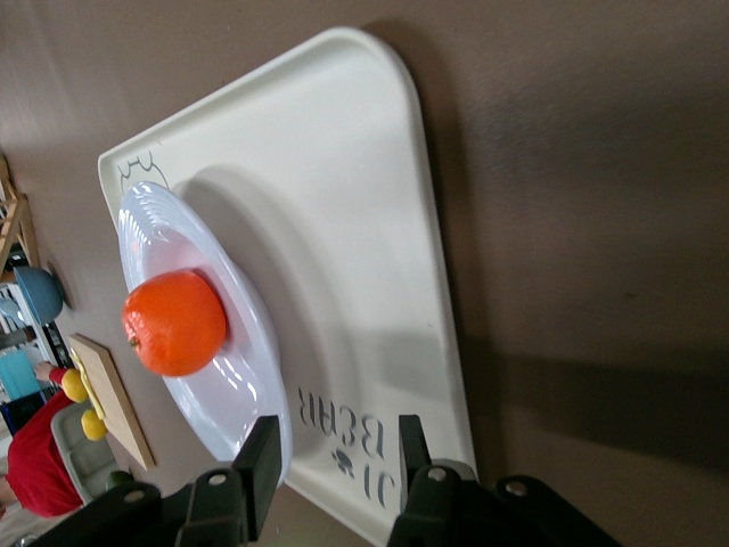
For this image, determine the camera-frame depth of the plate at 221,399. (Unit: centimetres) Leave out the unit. 38.2
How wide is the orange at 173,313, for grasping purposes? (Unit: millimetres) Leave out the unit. 64
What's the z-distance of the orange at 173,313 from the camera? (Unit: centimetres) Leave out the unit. 29.0
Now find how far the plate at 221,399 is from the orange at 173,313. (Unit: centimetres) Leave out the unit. 12.3
